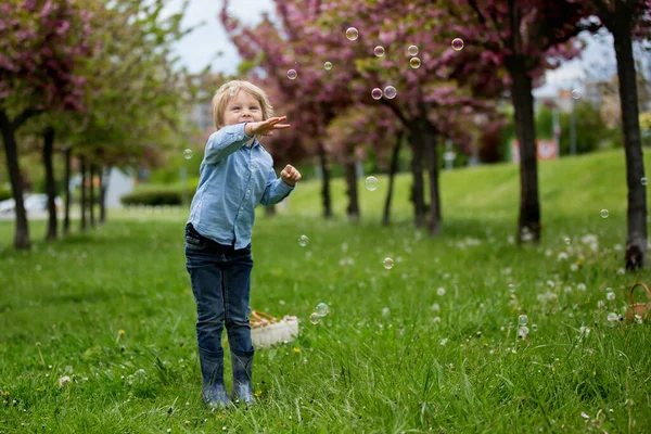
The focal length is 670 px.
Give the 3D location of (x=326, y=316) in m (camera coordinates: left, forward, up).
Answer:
(0.00, 5.71, -0.84)

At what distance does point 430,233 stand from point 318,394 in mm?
11418

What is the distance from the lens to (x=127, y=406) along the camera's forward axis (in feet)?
12.9

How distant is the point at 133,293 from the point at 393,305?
3.47 metres

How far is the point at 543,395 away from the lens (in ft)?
10.8

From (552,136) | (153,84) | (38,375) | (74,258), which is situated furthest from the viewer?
(552,136)

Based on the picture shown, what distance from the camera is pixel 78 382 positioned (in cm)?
439

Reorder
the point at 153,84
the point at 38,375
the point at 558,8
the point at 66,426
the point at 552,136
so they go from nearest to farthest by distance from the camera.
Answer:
the point at 66,426, the point at 38,375, the point at 558,8, the point at 153,84, the point at 552,136

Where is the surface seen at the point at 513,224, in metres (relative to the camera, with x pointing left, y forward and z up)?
(-5.16, 18.45, -0.19)

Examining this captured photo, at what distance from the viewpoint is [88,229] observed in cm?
2416

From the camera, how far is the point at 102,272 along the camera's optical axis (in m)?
9.77

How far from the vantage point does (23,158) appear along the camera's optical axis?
88.2 ft

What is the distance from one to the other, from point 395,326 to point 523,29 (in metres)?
9.67

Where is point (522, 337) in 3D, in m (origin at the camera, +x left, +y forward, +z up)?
(-1.31, 4.49, -0.81)

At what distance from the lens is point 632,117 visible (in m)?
7.34

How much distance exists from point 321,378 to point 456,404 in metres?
1.05

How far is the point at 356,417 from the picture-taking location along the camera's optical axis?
3234mm

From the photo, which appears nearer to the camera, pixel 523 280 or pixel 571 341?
pixel 571 341

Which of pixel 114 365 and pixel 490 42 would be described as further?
pixel 490 42

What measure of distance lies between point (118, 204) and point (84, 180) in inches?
2147

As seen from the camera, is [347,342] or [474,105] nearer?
[347,342]

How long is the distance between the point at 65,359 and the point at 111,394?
3.86ft

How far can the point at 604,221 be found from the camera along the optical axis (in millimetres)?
17578
